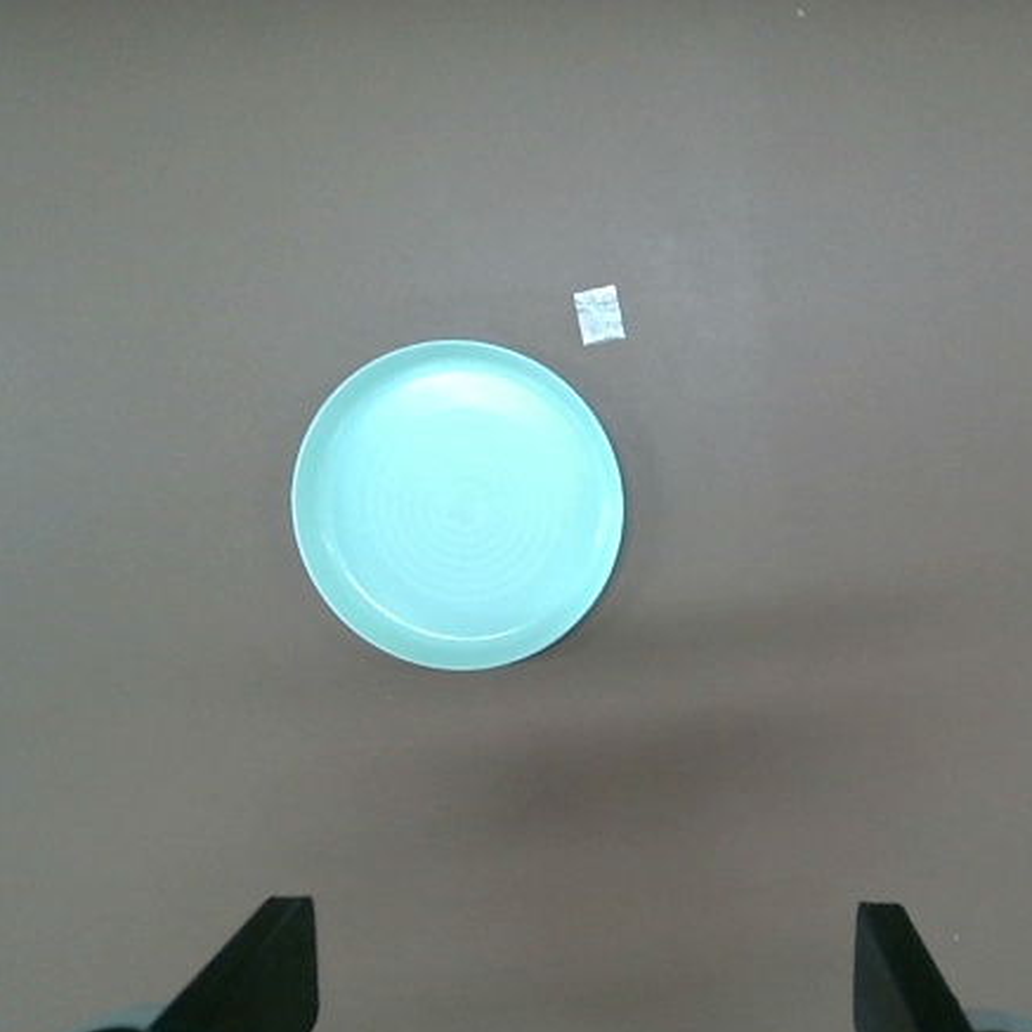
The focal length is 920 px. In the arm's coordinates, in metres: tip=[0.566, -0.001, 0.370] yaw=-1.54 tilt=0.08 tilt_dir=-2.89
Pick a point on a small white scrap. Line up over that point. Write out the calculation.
Small white scrap: at (601, 319)
Spot straight below the gripper: (618, 577)
Gap right in the picture ~ -0.005 m
Gap up in the picture ~ 0.146 m
Picture right, in the arm's axes = (cos(yaw), sin(yaw)) = (cos(-1.54), sin(-1.54)) = (0.031, -1.000)
Picture up, in the arm's axes = (-sin(yaw), cos(yaw)) = (1.000, 0.031)
Move = gap right * picture right + gap up * picture up = -0.005 * (0.031, -1.000) + 0.146 * (1.000, 0.031) = (0.146, 0.010) m
Goal = tip + move = (0.566, -0.001) + (0.146, 0.010) = (0.712, 0.009) m
Length of the move = sqrt(0.146**2 + 0.010**2) = 0.146 m
Lined up before moving (within 0.02 m)? 0.146 >= 0.02, so no
